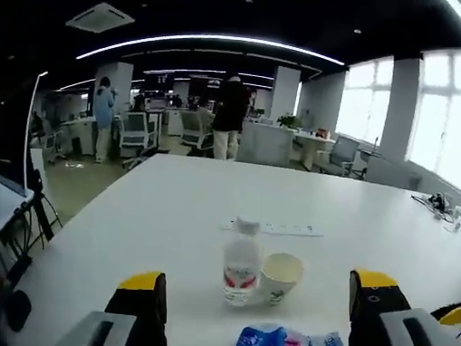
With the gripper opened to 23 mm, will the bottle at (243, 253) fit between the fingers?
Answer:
Nope.
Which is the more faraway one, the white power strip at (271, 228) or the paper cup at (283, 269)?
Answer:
The more distant is the white power strip.
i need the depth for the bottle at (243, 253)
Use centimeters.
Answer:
It's roughly 23.2 cm from the lens.
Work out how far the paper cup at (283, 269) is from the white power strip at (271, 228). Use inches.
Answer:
Best guess: 9.2 in.
